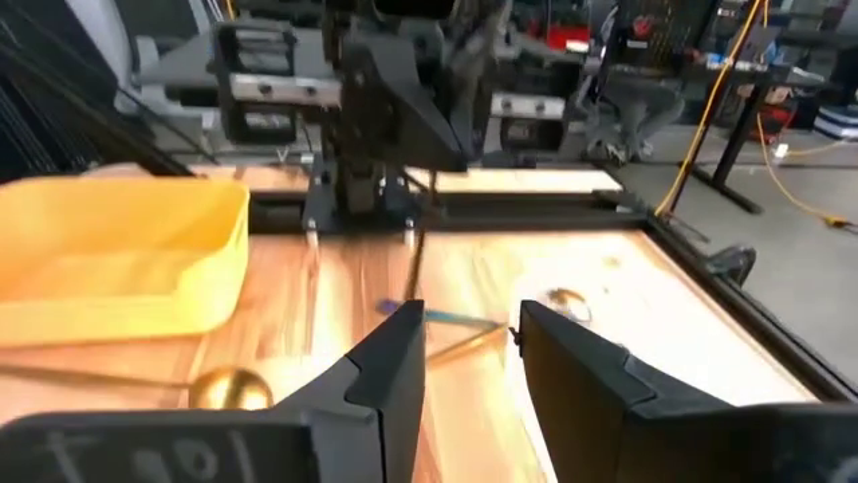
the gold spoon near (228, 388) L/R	left
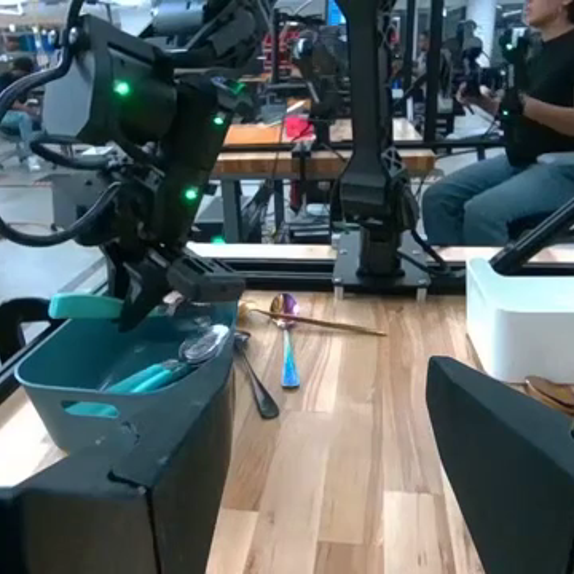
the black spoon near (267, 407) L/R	left
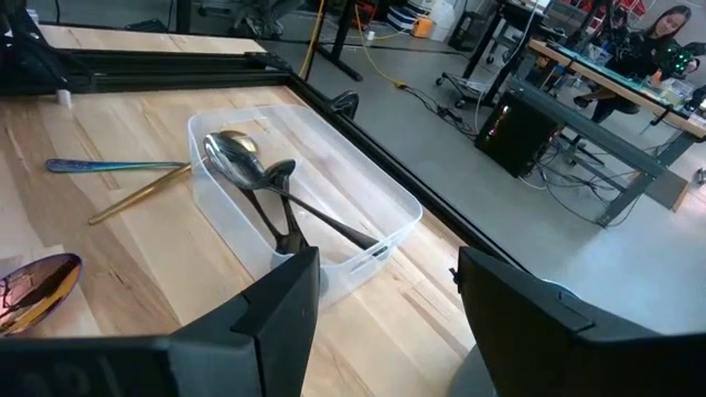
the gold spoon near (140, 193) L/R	left
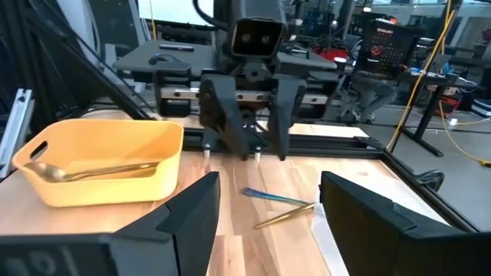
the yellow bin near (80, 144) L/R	left
